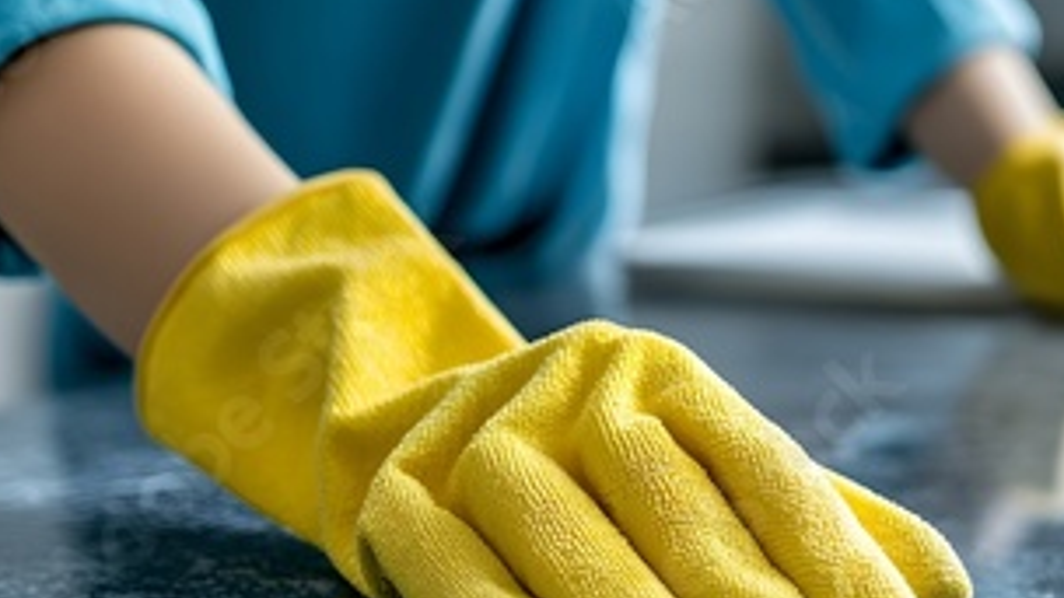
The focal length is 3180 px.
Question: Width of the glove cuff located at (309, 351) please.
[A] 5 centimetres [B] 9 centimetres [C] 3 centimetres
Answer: [B]

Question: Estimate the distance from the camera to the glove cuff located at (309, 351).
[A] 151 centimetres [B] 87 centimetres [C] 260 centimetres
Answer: [B]

